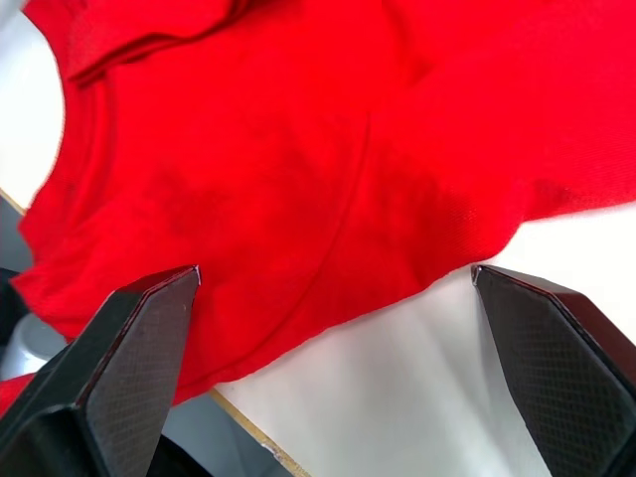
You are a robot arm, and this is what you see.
Question: What is the distance between the camera and the spot at [353, 373]? Round it. Say it as you would aloud.
Answer: Four inches.

Question: What's the camera's distance to the spot at [144, 89]? Round it. Say it as you would aloud.
Answer: Six inches.

Question: Could you work out the distance between the spot at [605, 80] and the spot at [254, 290]? Round it. Say it as you would aloud.
Answer: Four inches.

Question: Compute the depth of the spot at [254, 290] in camera coordinates. Round it. Say it as you would aloud.
Answer: Four inches.

Question: How far back from the lens is the spot at [434, 134]? Round it. Say it as you would aloud.
Answer: Four inches.

